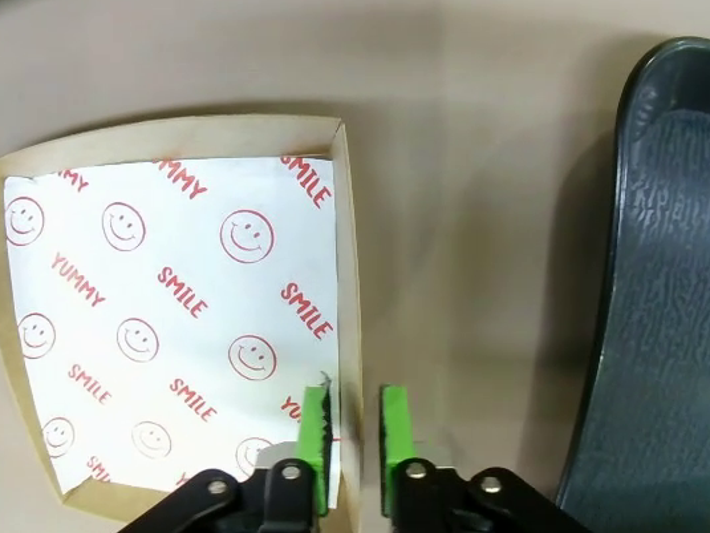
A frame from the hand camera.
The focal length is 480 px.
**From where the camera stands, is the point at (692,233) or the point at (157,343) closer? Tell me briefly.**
The point at (692,233) is closer to the camera.

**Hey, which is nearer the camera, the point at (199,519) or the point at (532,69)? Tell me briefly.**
That's the point at (199,519).

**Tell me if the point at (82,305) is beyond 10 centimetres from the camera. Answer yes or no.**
yes

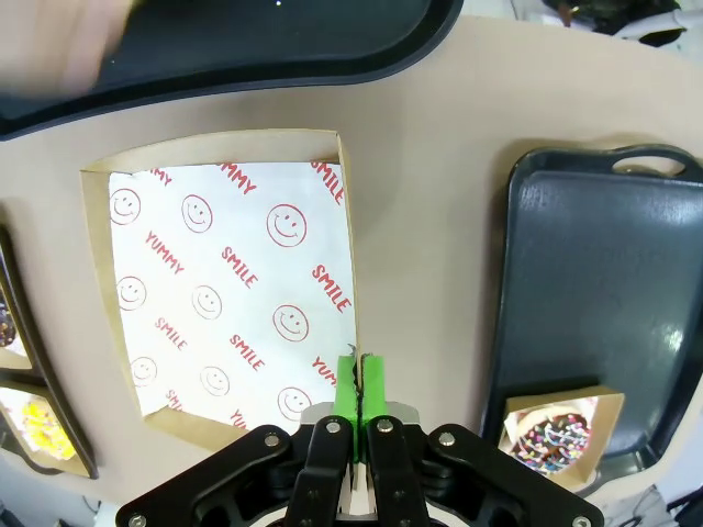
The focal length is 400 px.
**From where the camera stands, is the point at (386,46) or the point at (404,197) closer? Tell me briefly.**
The point at (386,46) is closer to the camera.

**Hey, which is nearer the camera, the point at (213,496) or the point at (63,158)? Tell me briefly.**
That's the point at (213,496).

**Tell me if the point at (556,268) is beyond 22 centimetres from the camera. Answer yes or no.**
yes

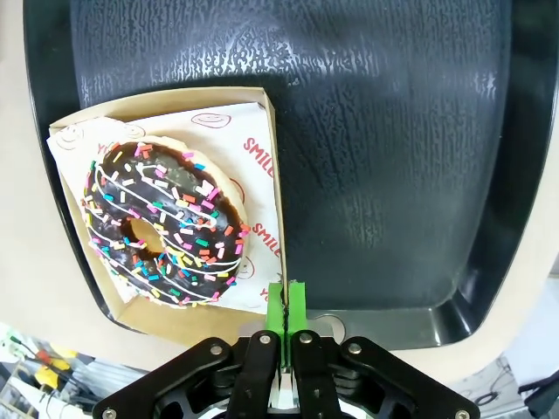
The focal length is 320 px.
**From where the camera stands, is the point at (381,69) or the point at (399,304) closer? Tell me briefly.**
The point at (381,69) is closer to the camera.

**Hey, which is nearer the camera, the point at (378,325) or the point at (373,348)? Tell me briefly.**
That's the point at (373,348).

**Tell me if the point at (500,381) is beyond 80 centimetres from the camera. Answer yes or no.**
yes

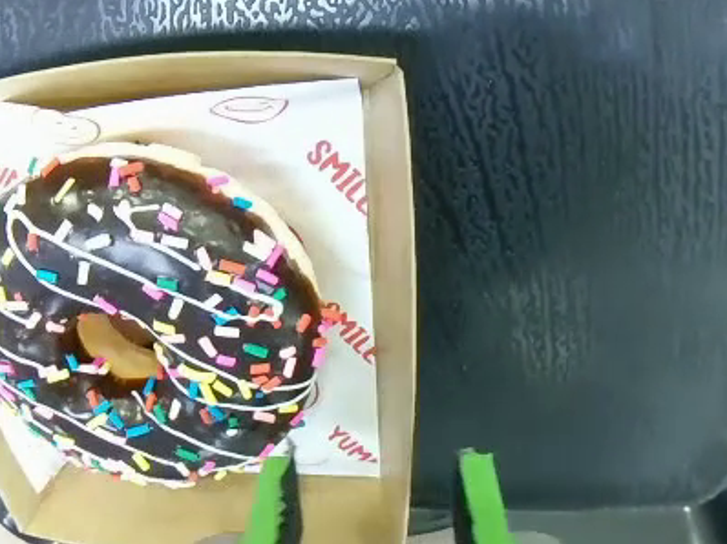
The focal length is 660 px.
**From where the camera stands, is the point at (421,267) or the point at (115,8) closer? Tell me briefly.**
The point at (115,8) is closer to the camera.

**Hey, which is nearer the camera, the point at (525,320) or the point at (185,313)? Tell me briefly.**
That's the point at (185,313).

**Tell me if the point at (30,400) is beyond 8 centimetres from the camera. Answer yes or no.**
yes

